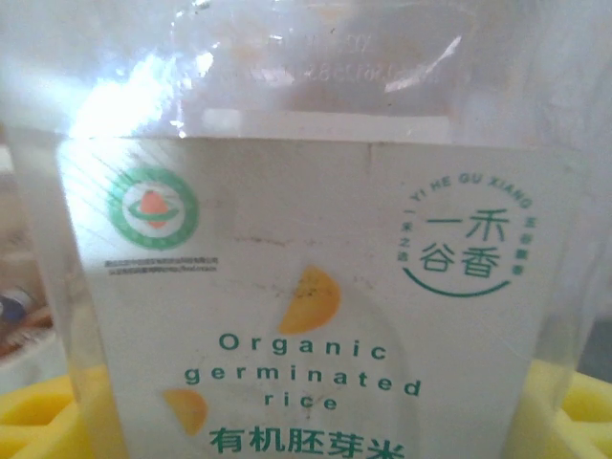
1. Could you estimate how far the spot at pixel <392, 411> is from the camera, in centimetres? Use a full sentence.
The spot at pixel <392, 411> lies at roughly 6.0 cm from the camera.
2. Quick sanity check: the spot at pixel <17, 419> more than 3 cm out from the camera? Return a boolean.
true
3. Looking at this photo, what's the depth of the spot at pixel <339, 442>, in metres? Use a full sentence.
The spot at pixel <339, 442> lies at roughly 0.061 m from the camera.
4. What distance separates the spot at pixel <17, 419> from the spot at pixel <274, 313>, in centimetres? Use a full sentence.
The distance from the spot at pixel <17, 419> to the spot at pixel <274, 313> is 5.0 cm.
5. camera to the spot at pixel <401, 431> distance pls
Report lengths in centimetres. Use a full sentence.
The distance between the lens and the spot at pixel <401, 431> is 6.0 cm.
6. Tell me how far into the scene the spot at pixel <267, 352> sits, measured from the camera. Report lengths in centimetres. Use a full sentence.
The depth of the spot at pixel <267, 352> is 5.9 cm.
